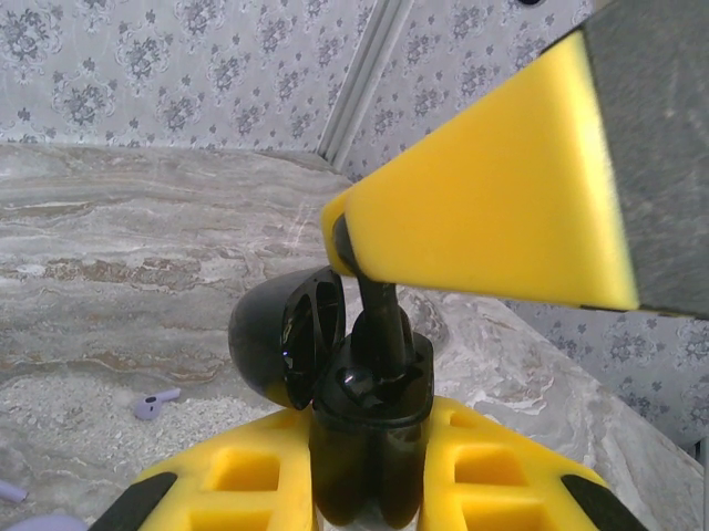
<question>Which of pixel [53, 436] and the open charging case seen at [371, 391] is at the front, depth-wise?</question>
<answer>open charging case seen at [371, 391]</answer>
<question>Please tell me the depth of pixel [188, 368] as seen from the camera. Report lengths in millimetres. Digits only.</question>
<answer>317</answer>
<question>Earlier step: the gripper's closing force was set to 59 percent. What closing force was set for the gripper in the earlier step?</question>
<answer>The closing force was set to 59 percent.</answer>
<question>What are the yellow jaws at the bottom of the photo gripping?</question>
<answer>A glossy black open case</answer>
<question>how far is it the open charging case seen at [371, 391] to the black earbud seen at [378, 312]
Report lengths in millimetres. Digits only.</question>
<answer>12</answer>
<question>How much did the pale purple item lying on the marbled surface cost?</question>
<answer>The photo can't tell us what it cost.</answer>
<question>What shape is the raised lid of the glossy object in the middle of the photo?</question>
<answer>It is rounded, like a hollow dome.</answer>
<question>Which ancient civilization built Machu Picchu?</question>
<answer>Machu Picchu was built by the Inca.</answer>
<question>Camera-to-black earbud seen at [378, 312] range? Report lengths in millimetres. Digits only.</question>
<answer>70</answer>
